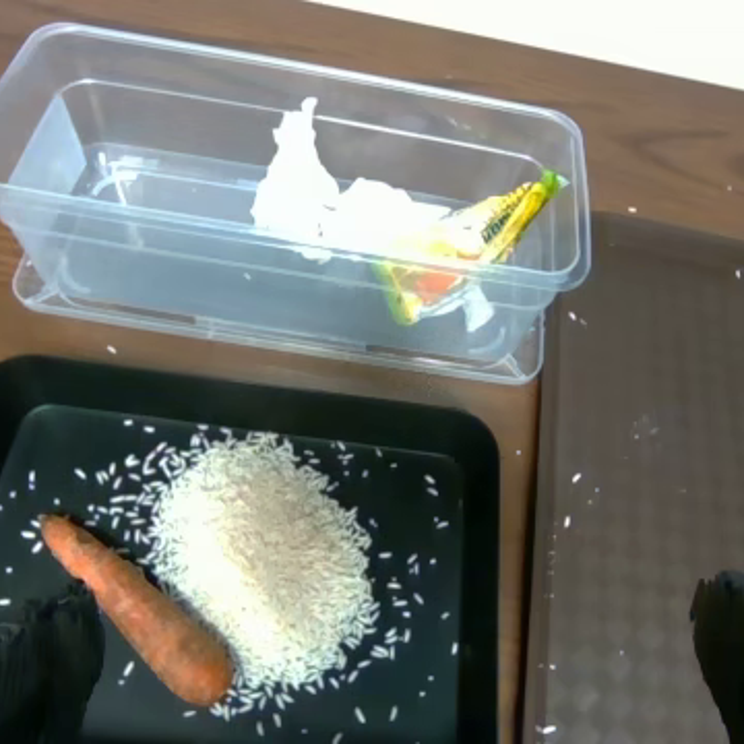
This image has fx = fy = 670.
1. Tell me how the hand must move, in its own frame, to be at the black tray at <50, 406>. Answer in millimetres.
left 191 mm, then down 109 mm, then forward 256 mm
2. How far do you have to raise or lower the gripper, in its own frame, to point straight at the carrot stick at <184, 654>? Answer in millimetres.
down 173 mm
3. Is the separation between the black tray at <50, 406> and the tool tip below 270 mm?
no
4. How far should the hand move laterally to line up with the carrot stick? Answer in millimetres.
left 93 mm
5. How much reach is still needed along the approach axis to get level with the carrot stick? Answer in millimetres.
142 mm
